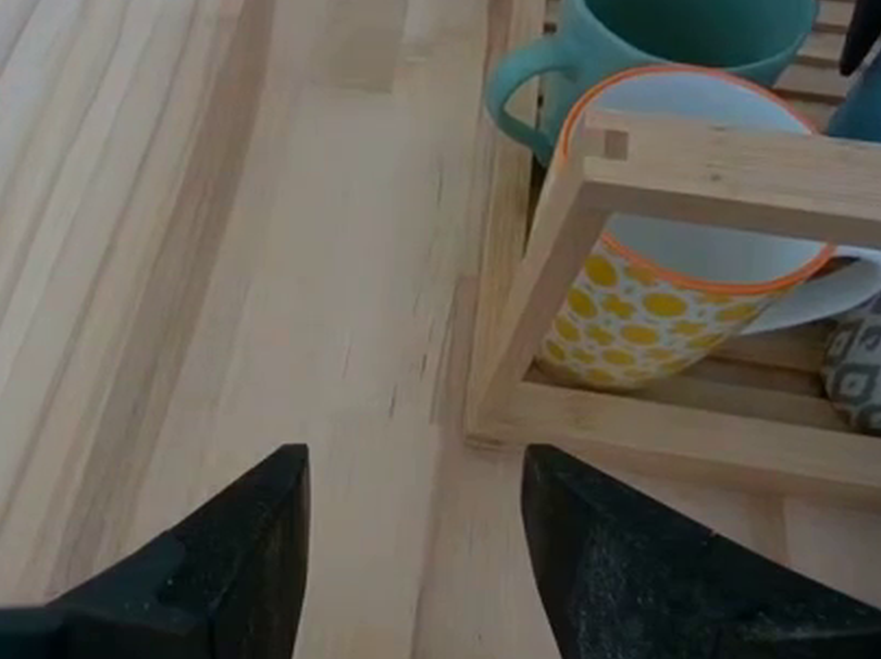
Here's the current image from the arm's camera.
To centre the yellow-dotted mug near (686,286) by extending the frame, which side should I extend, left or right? right
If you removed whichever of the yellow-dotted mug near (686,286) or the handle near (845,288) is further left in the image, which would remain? the handle
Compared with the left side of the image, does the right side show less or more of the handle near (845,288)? more
